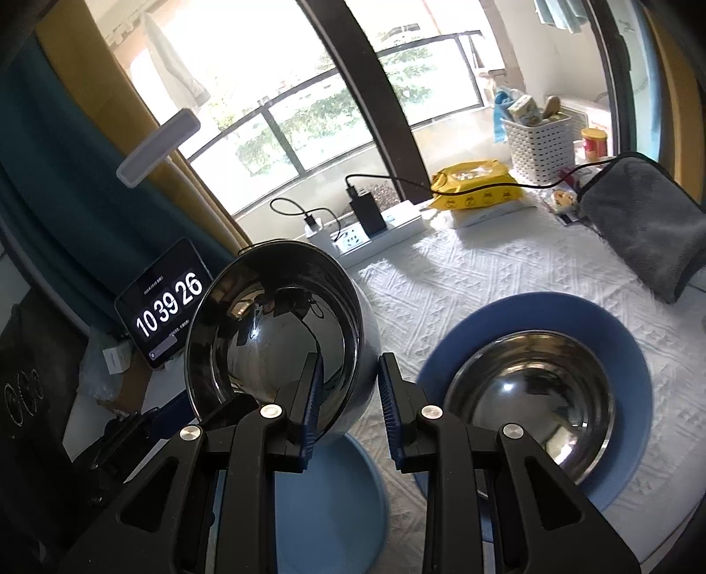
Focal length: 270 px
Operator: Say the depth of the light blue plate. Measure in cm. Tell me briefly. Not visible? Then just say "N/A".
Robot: About 19.0 cm from the camera.
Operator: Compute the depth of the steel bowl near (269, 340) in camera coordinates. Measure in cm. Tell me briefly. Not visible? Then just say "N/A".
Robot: About 16.7 cm from the camera.
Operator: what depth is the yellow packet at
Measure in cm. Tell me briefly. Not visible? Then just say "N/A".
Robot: Around 34.1 cm.
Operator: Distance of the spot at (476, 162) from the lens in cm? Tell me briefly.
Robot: That's 36.0 cm.
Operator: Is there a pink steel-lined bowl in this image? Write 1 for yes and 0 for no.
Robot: 0
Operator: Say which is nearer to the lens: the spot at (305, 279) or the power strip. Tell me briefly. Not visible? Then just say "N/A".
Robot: The spot at (305, 279) is in front.
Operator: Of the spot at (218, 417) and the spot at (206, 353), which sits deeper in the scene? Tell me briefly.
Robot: The farther one is the spot at (206, 353).
